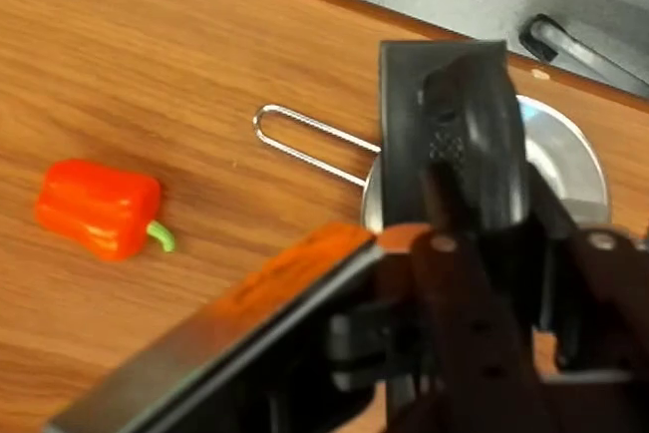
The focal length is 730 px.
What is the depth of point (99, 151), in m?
0.410
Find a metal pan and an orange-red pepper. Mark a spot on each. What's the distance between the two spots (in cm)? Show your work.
Metal pan: at (559, 154), depth ≈ 40.6 cm
Orange-red pepper: at (99, 199), depth ≈ 37.6 cm
Difference across the image ≈ 24.6 cm
Depth difference = 40.6 - 37.6 = 3.0 cm
Straight-line distance = √(difference across the image² + depth difference²) = √(24.6² + 3.0²) = 24.8 cm
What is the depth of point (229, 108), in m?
0.408
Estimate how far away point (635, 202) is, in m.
0.425
